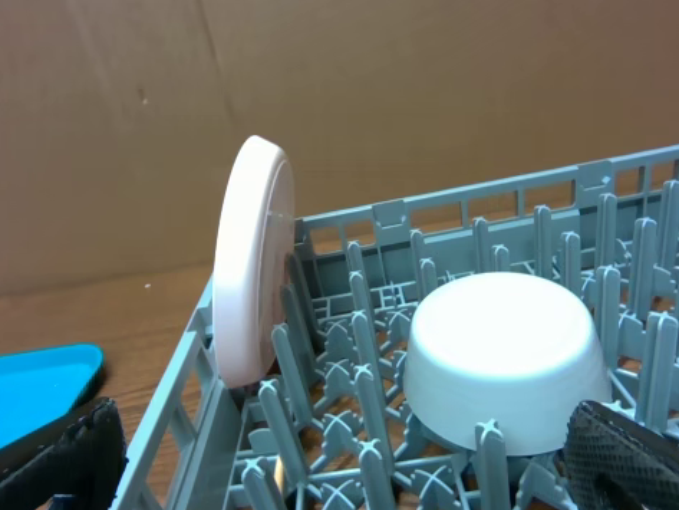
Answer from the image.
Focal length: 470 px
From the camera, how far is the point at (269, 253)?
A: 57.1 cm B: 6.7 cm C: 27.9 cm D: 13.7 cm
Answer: C
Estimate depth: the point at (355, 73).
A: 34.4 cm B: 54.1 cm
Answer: B
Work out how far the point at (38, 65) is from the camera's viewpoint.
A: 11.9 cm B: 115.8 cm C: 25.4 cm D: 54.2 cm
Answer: D
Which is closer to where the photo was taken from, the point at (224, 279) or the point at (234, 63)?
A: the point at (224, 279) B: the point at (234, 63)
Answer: A
